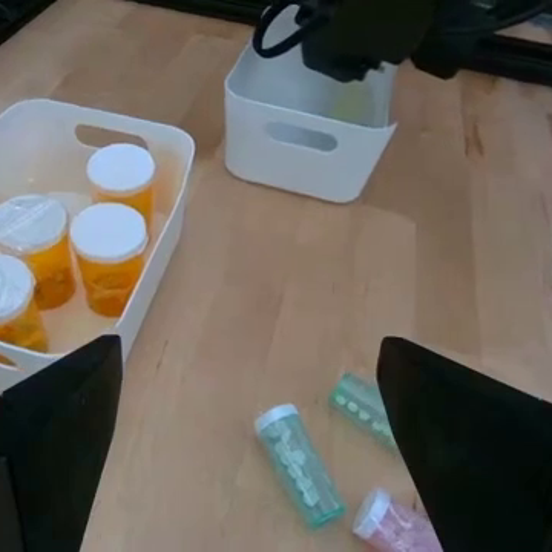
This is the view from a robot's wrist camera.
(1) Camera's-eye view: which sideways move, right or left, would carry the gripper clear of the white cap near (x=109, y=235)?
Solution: Right
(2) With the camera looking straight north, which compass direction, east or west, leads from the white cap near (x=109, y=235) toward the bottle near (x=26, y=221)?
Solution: West
